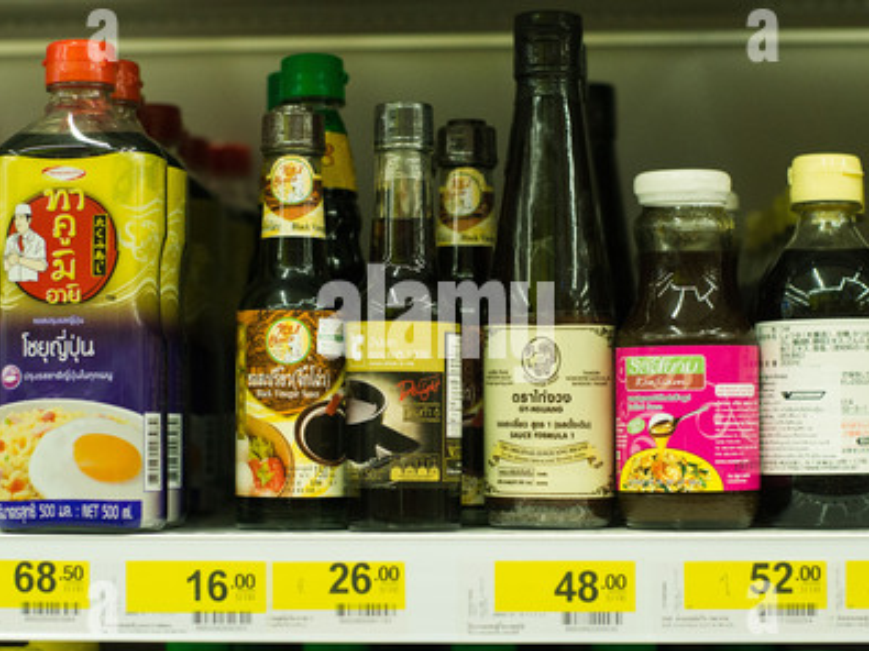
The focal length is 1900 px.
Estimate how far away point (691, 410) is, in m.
0.847
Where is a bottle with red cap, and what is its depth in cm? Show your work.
Pixel: (80, 309)
Edges: (75, 528), (80, 40)
Apparent size = √((80 − 75)² + (528 − 40)²) = 488 px
Actual size ≈ 22.3 cm
Depth = focal length × actual size / apparent size = 1900 × 22.3 / 488 = 86.8 cm
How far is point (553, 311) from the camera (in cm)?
89.0
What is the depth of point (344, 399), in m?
0.879
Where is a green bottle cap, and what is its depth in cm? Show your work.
Pixel: (313, 75)
Edges: (282, 73), (348, 80)
Apparent size = √((348 − 282)² + (80 − 73)²) = 66 px
Actual size ≈ 3.3 cm
Depth = focal length × actual size / apparent size = 1900 × 3.3 / 66 = 95.0 cm
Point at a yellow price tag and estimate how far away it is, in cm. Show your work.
Pixel: (194, 586)
Edges: (126, 586), (265, 586)
Apparent size = 265 − 126 = 139 px
Actual size ≈ 6.0 cm
Depth = focal length × actual size / apparent size = 1900 × 6.0 / 139 = 82.0 cm
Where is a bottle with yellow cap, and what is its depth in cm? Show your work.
Pixel: (828, 361)
Edges: (828, 155), (832, 524)
Apparent size = √((832 − 828)² + (524 − 155)²) = 369 px
Actual size ≈ 16.7 cm
Depth = focal length × actual size / apparent size = 1900 × 16.7 / 369 = 86.0 cm
